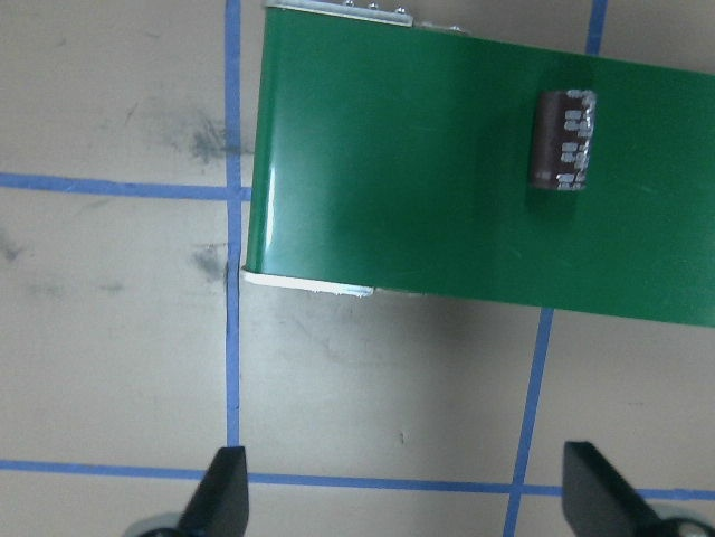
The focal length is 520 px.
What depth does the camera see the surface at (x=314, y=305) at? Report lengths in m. It's roughly 0.386 meters from the lens.
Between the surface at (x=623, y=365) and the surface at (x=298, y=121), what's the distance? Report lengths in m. Around 0.311 meters, point to point.
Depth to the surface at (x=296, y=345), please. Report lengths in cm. Somewhere near 39.3 centimeters.
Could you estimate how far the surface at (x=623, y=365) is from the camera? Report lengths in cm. Somewhere near 40.4 centimeters.
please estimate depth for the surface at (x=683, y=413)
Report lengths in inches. Depth: 16.4 inches.
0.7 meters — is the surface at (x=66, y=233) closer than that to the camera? Yes.
